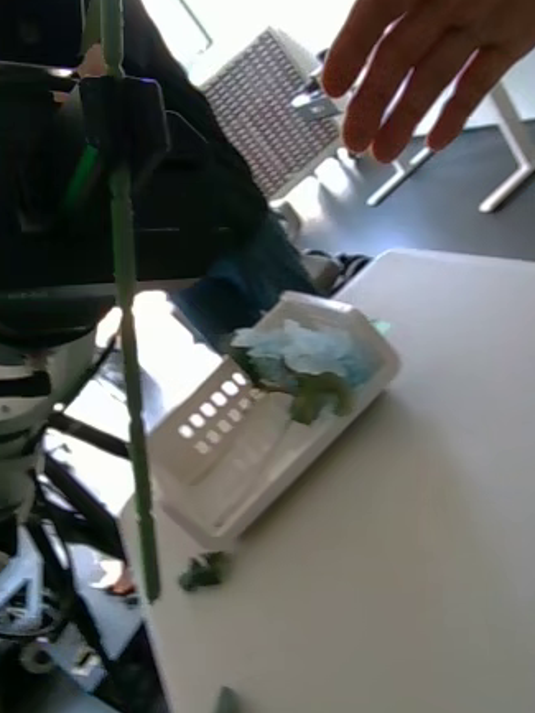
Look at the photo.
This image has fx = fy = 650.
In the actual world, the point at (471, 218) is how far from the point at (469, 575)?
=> 2.49 meters
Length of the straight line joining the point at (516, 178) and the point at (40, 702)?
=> 2.80 meters
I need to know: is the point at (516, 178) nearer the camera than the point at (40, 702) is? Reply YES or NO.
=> NO
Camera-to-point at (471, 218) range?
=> 2.83 meters
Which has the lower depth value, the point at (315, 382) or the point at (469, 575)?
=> the point at (469, 575)
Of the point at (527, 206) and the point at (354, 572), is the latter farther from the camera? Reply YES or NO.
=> NO
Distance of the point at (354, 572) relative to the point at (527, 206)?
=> 2.28 meters
